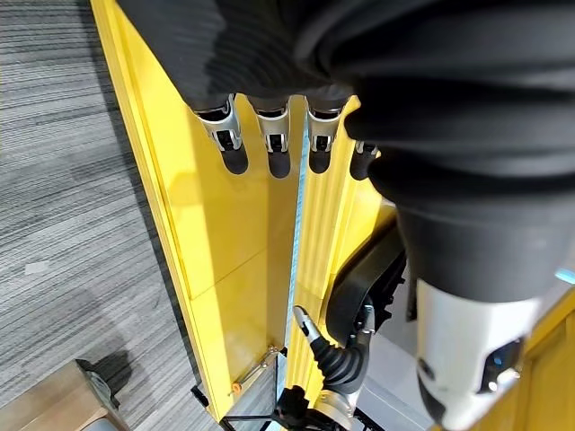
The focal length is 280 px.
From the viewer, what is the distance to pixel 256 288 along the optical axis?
917mm

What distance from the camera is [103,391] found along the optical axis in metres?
0.756

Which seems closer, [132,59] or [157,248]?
[132,59]

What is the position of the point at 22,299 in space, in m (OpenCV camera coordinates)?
(-0.540, 0.132, 0.562)

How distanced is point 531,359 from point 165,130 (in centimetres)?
81.0

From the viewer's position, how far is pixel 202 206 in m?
0.587

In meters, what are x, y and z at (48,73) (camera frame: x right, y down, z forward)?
(-0.388, -0.252, 0.446)

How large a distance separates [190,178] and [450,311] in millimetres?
533

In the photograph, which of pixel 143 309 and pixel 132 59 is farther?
pixel 143 309

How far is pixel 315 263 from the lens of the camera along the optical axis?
30.5 centimetres

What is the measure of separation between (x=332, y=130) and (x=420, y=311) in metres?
0.102

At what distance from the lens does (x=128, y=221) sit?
667mm

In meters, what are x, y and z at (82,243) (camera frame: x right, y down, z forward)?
(-0.454, 0.024, 0.609)

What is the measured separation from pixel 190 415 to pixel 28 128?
1.306 meters

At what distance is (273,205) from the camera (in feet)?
2.599

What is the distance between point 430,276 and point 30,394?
3.024ft

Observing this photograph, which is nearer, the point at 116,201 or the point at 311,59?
the point at 311,59

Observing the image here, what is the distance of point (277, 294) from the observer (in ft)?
3.491

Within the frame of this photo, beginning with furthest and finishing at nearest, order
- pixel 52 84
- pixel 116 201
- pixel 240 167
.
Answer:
1. pixel 116 201
2. pixel 52 84
3. pixel 240 167

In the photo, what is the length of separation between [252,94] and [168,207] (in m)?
0.485

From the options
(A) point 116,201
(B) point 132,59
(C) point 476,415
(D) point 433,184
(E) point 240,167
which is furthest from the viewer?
(A) point 116,201

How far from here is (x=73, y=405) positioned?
0.638m

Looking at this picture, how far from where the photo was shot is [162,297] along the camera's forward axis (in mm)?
853
